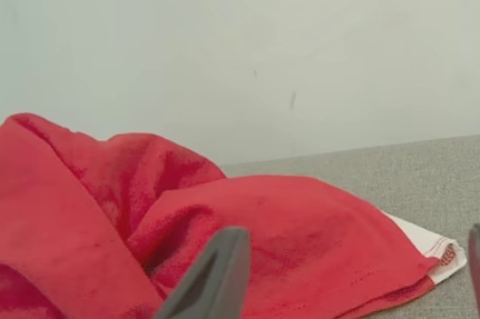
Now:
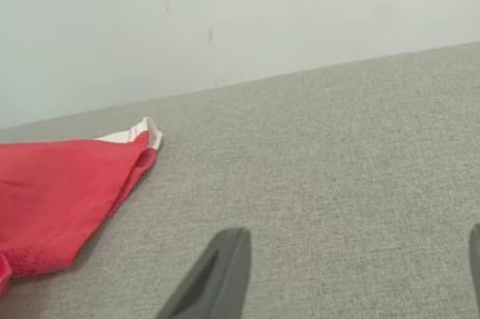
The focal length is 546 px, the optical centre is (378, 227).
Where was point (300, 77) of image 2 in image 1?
[388, 156]
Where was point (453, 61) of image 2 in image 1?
out of view
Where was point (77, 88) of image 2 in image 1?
hidden
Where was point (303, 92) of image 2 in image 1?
[393, 175]
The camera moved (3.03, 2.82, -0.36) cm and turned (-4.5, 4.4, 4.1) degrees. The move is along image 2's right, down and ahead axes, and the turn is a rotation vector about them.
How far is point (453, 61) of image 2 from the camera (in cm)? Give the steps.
Same point in image 1: out of view, so can't triangulate
Depth by eye ≈ 38.9 cm
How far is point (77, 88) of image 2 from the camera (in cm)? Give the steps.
Same point in image 1: hidden, so can't triangulate
Depth by eye ≈ 59.4 cm
